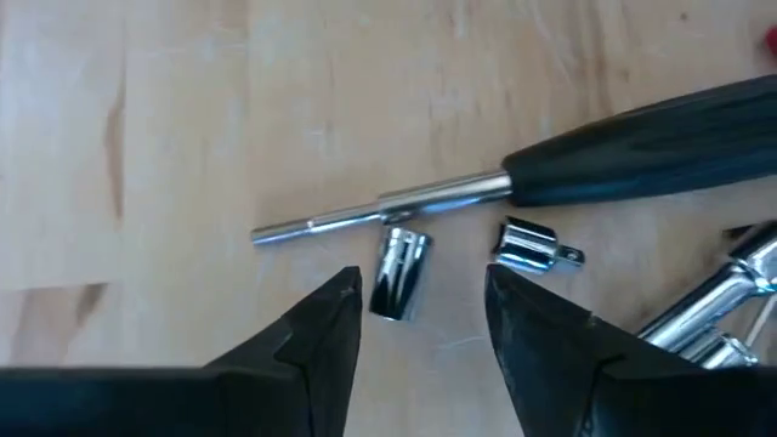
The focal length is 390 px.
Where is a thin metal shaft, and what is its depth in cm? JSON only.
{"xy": [443, 196], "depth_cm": 12.0}
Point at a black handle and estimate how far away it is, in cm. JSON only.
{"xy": [695, 141], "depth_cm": 11.1}
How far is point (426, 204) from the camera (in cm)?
12.1
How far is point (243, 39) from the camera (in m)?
0.14
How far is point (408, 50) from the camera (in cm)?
13.8
